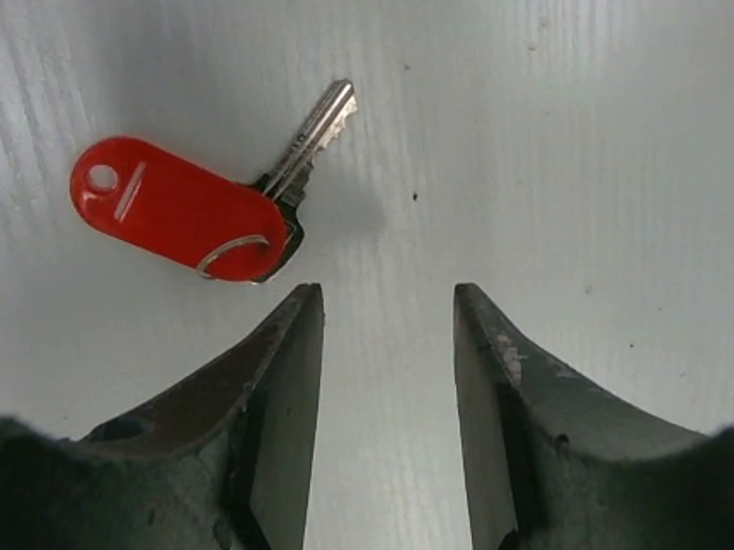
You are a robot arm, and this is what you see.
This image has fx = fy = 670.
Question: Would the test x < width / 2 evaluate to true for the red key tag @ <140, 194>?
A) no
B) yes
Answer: B)

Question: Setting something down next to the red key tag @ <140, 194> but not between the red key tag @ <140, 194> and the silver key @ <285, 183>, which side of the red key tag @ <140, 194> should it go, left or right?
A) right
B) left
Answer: B)

